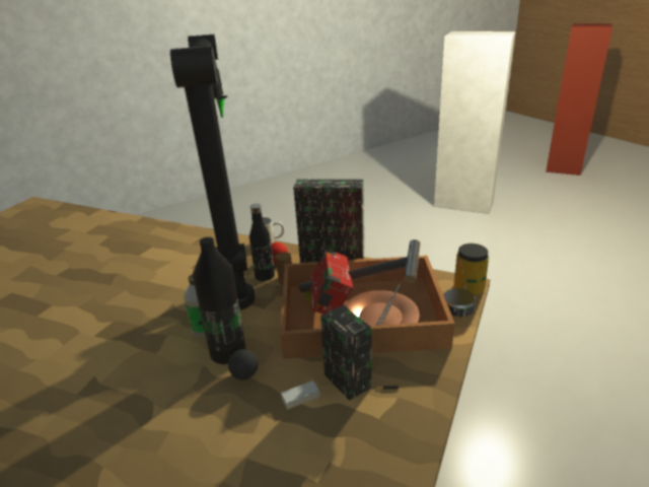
Q: As seen in the photo, which lies farther from the camera: the box near 347,351 or pixel 233,258?
A: pixel 233,258
Q: Estimate depth: the hammer near 384,267. Use metres.
A: 1.19
Q: depth of the can near 459,301
Use metres.
A: 1.29
Q: Taking depth into account, what's the distance between the box near 347,351 and the can near 459,301, in metres?
A: 0.42
Q: If you measured straight from the hammer near 384,267 to pixel 368,354 with a ruler, what would you get, in metres?
A: 0.23
Q: If you measured from the camera, how much farther would pixel 636,430 be than pixel 245,448, in metres?
A: 0.73
Q: please estimate depth for pixel 416,296
Use metres.
A: 1.37
